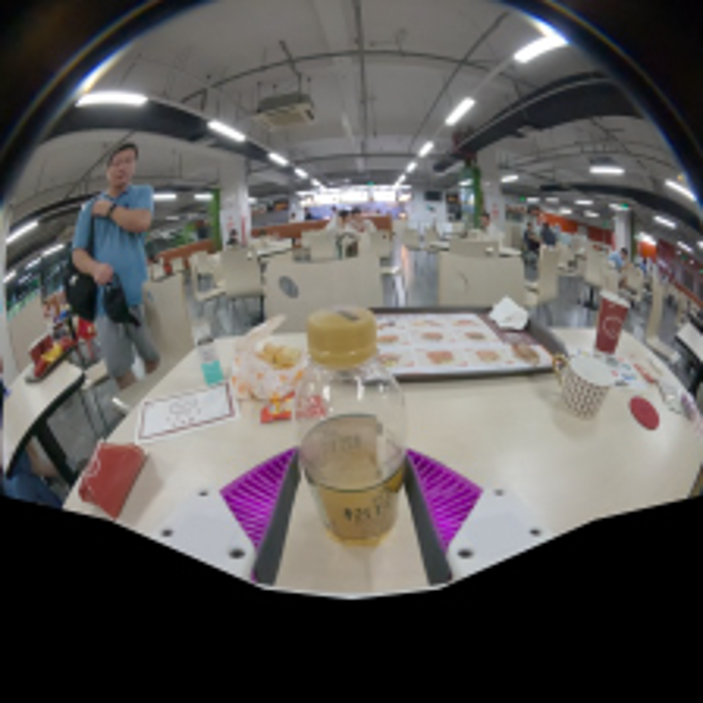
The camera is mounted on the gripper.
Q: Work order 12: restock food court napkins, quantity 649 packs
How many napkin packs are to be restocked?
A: 649 packs
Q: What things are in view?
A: Bottle, tray, cups, wrappers, tables, chairs, people
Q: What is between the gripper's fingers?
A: A clear bottle with a yellowish cap
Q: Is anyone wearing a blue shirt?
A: Yes, a man standing on the left
Q: Judging by depth only, is the point @ (349, 440) nearer to the viewer than pixel (356, 152)? True or false?
A: True.
Q: Looking at this photo, what's the depth of the table @ (535, 472)? Roughly is fine.
A: The depth is 215 mm.
Q: Not the pixel distance, the real one: how far is the table @ (535, 472) from pixel (293, 186)? Roughly is fine.
A: roughly 8209 mm
